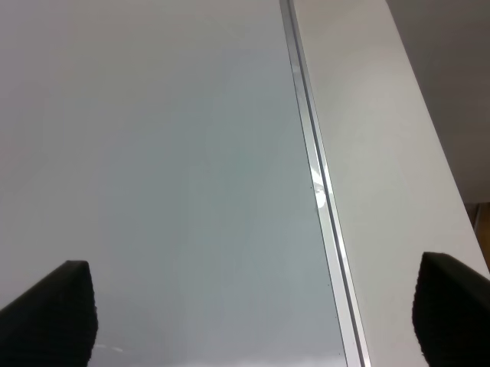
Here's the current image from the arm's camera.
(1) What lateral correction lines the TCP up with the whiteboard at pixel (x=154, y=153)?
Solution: left 0.078 metres
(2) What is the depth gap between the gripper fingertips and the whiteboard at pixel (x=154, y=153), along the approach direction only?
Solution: approximately 0.310 metres
